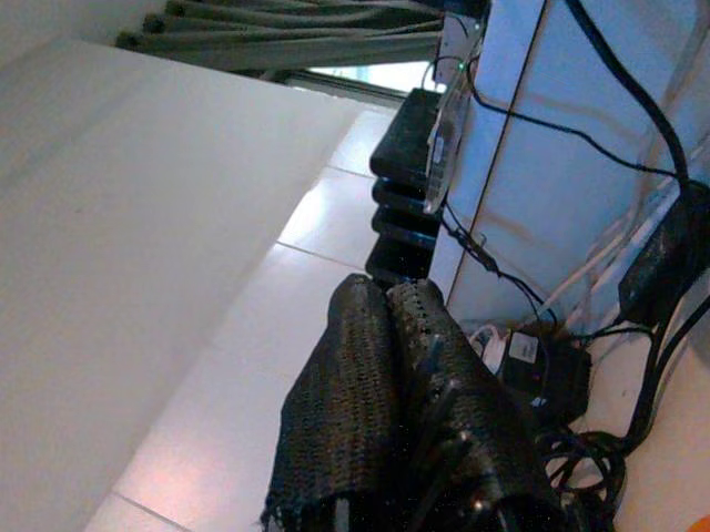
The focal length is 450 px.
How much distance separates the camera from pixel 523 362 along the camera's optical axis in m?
0.583

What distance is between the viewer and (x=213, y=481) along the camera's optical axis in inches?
29.92

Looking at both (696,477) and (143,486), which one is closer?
(696,477)

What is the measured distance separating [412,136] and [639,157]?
0.269m

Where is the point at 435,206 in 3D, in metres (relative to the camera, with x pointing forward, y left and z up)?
(0.450, -0.083, 0.057)

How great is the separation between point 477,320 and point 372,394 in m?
0.678

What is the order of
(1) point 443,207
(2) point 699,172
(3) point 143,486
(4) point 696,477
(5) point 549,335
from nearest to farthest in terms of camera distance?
(4) point 696,477
(2) point 699,172
(1) point 443,207
(5) point 549,335
(3) point 143,486

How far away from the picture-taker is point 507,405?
0.206ft

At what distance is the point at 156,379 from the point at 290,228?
0.410 metres

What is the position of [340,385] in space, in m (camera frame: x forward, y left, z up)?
(0.061, 0.002, -0.017)

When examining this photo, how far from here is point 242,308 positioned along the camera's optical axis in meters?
0.901

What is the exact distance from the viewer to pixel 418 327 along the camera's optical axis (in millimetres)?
74

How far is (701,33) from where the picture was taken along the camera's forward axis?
1.028 ft

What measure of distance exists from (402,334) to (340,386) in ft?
0.057

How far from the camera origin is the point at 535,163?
0.444 m

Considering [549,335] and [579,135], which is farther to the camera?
[549,335]

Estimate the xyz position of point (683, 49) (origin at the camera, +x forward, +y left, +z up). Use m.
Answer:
(0.321, -0.242, 0.156)

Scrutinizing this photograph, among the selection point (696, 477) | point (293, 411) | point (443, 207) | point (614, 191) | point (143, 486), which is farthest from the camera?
point (143, 486)

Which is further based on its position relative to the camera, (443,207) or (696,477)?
(443,207)

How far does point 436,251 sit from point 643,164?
0.248 m

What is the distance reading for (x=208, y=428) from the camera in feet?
2.623

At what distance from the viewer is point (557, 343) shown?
594 millimetres

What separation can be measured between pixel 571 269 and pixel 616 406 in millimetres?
158
